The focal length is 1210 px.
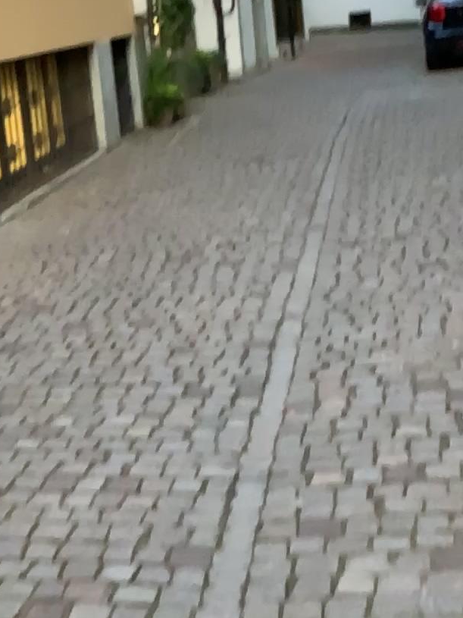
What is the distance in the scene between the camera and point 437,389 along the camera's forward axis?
3.99m

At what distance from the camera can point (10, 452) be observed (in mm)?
3731

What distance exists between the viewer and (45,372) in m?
4.50

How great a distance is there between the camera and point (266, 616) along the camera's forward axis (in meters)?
2.72

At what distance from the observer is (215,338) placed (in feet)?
15.7

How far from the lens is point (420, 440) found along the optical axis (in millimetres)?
3592

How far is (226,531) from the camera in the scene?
3.14 meters
